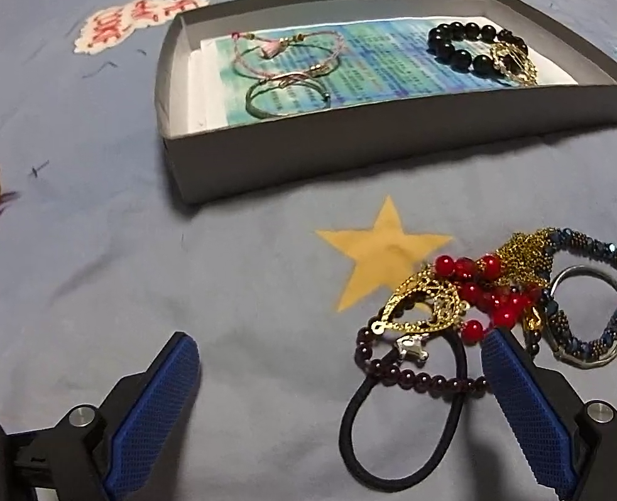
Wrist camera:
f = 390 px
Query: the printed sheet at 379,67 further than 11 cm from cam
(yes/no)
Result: Yes.
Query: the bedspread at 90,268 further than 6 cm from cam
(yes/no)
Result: Yes.
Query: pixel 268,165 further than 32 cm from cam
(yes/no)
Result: No.
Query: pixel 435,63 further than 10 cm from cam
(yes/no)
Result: Yes.
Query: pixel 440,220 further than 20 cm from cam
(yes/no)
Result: No.
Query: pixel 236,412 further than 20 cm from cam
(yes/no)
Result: No.
